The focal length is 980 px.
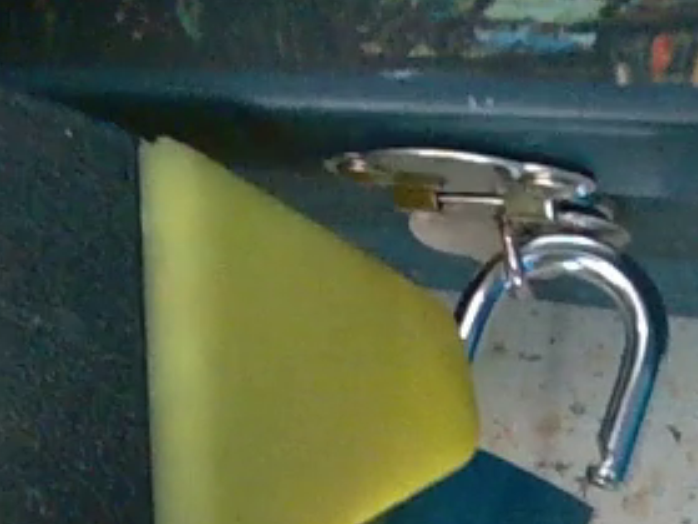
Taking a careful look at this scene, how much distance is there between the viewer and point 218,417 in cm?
6.7

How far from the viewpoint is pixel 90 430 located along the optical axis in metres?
0.065

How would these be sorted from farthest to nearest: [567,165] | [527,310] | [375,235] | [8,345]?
[527,310], [375,235], [567,165], [8,345]

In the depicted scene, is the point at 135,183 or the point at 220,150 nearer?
the point at 135,183

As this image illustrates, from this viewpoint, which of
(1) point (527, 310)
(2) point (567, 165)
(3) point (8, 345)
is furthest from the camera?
(1) point (527, 310)

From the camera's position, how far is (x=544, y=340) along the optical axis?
0.464 feet

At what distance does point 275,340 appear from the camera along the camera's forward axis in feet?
0.239

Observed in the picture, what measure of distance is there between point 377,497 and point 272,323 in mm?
19

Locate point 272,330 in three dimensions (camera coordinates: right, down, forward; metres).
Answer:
(-0.006, 0.005, 0.073)

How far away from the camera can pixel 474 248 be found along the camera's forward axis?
0.350ft

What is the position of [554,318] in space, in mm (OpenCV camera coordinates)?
(30, 8, 142)

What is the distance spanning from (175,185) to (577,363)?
85mm

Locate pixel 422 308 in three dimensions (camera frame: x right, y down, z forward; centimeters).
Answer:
(0.7, 0.4, 9.0)

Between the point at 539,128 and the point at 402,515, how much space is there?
0.046 meters

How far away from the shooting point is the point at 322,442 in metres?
0.076

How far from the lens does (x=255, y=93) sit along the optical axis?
8.3 cm

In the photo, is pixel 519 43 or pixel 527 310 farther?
pixel 527 310

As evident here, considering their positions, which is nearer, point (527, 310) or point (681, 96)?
point (681, 96)

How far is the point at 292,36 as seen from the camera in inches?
3.23

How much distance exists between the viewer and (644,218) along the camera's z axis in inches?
3.71

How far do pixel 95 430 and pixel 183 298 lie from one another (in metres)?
0.011
